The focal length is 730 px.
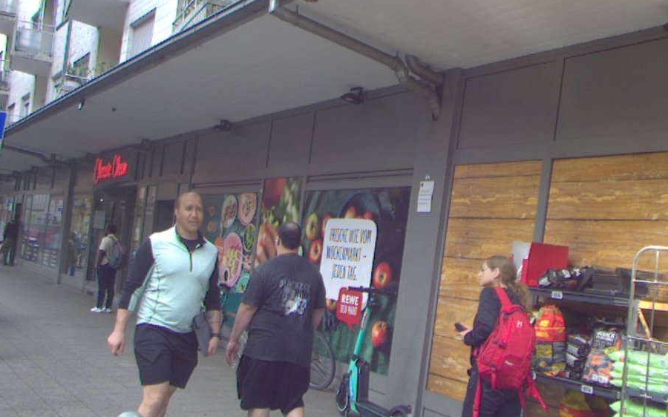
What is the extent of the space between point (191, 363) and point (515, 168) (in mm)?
3358

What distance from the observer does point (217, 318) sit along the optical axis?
487 cm

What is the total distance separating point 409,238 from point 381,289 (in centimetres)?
73

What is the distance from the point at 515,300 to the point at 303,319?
1475 millimetres

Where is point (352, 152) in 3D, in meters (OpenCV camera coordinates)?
(0.22, -0.62, 8.75)

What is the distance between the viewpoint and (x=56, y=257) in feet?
70.8

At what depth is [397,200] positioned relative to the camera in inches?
310

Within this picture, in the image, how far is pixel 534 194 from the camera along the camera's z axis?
6.22 meters

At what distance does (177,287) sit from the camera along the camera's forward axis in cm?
459

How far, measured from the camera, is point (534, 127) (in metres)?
6.34

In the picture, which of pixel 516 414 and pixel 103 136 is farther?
pixel 103 136

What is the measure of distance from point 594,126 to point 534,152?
60cm

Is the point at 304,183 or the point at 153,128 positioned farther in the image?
the point at 153,128

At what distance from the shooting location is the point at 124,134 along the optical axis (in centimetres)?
1516

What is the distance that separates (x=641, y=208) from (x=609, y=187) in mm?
339

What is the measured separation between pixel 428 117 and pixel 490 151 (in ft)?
3.20

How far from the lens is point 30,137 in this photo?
18.2m

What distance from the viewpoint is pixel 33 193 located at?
1015 inches

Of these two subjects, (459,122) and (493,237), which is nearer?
(493,237)

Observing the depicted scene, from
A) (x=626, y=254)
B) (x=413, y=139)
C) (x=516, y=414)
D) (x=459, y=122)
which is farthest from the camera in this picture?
(x=413, y=139)

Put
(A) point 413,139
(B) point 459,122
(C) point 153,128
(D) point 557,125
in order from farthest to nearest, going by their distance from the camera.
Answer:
(C) point 153,128
(A) point 413,139
(B) point 459,122
(D) point 557,125

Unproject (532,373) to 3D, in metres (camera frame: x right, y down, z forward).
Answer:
(1.15, 0.91, 4.10)

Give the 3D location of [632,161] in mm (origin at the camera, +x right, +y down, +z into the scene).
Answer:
(2256, -344, 5450)
